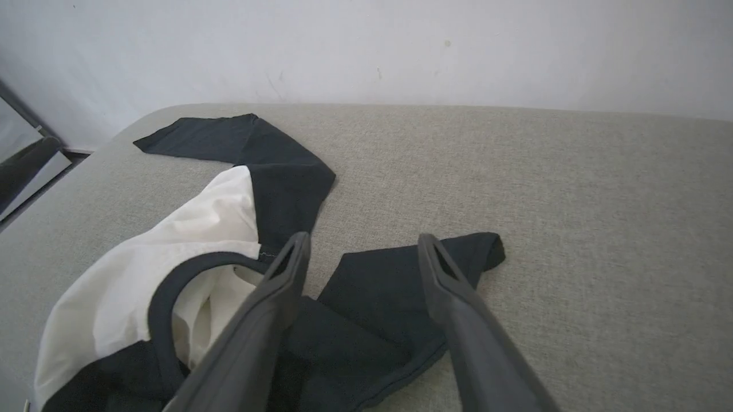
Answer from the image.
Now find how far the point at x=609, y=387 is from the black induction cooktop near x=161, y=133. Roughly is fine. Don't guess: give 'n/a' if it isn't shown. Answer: n/a
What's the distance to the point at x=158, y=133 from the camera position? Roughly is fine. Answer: Estimated at 0.47 m.
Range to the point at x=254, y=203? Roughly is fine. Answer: 0.27 m.
